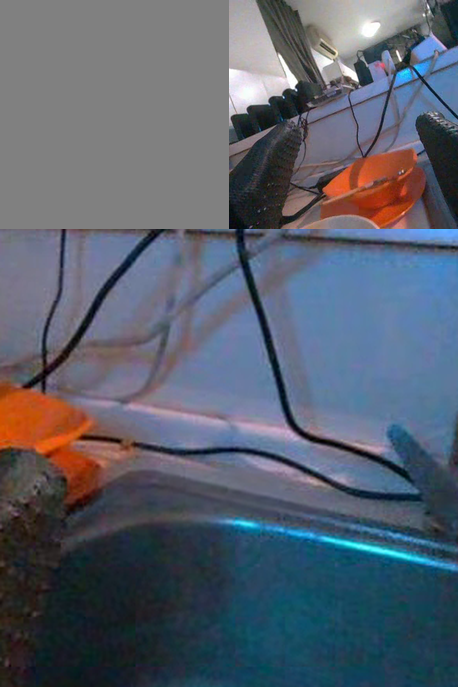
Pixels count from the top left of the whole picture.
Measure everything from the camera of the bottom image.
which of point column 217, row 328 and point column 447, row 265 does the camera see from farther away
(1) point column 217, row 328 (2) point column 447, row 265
1
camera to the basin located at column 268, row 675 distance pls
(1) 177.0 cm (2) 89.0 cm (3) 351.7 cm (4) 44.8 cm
4
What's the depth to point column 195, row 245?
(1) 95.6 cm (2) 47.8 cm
2
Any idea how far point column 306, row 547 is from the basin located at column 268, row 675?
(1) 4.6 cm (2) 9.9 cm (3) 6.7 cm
2
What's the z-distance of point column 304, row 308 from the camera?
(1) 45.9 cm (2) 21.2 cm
1
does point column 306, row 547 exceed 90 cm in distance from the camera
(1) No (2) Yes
1
